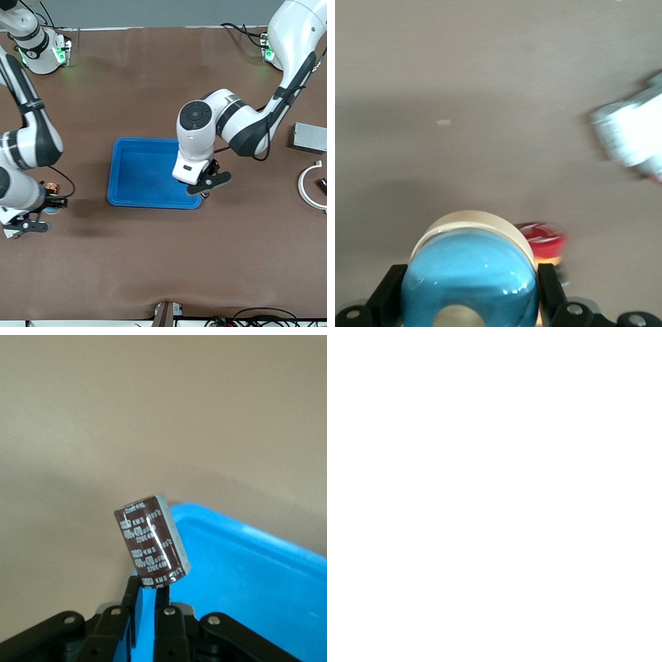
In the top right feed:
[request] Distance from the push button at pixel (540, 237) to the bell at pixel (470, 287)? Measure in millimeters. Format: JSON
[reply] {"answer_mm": 139}
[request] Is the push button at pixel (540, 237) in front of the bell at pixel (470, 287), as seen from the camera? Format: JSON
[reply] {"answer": false}
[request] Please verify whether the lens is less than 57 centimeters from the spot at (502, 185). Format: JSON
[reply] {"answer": true}
